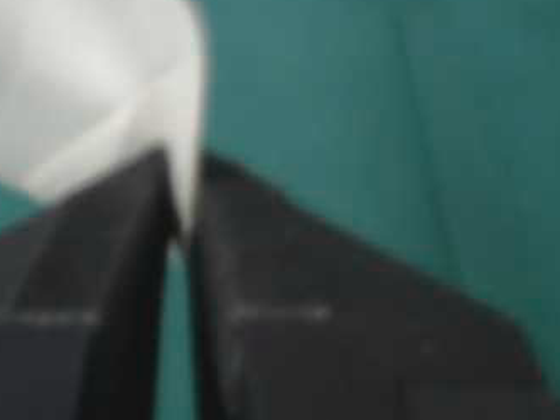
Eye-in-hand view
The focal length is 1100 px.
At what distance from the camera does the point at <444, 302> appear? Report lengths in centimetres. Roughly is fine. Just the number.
10

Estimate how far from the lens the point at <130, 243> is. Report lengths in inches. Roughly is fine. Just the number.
4

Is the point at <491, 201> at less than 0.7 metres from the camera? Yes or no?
Yes

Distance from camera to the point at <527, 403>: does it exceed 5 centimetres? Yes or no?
Yes

